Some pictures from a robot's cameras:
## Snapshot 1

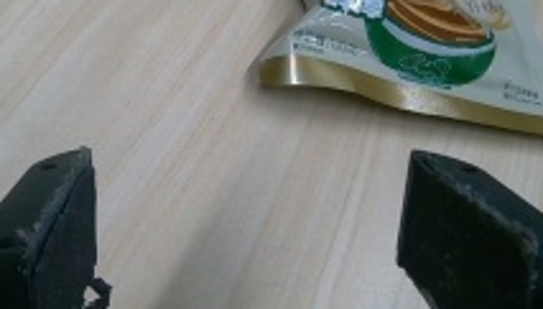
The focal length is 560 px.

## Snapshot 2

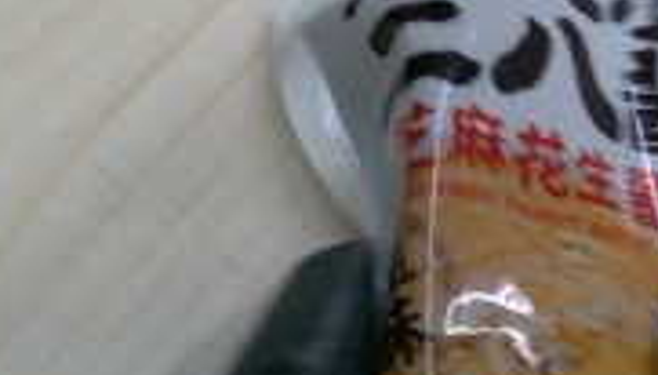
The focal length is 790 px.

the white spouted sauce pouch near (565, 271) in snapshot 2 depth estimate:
0.080 meters
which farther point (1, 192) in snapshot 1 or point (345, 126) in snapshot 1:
Point (345, 126) in snapshot 1
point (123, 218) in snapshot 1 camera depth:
0.154 meters
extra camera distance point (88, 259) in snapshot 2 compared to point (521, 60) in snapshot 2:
0.034 meters
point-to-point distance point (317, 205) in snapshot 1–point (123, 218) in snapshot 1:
0.060 meters
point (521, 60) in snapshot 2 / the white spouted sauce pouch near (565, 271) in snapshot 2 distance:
0.025 meters
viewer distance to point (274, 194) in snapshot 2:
0.123 meters
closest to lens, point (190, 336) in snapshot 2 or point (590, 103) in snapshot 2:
Point (590, 103) in snapshot 2
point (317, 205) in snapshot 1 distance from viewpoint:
0.176 meters
